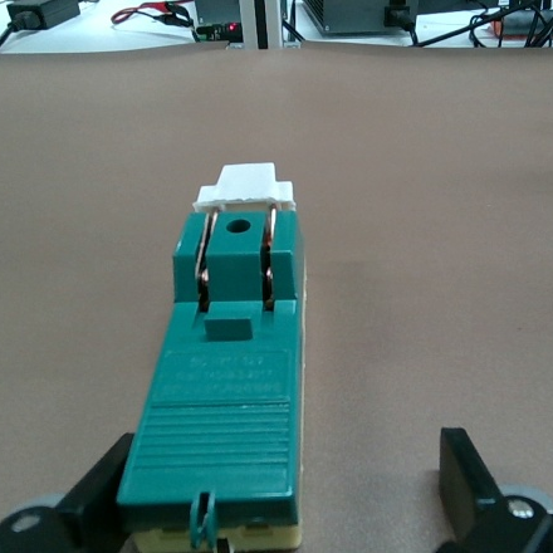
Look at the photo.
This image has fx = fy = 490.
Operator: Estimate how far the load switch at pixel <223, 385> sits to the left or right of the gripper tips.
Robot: Left: 2.0 centimetres.
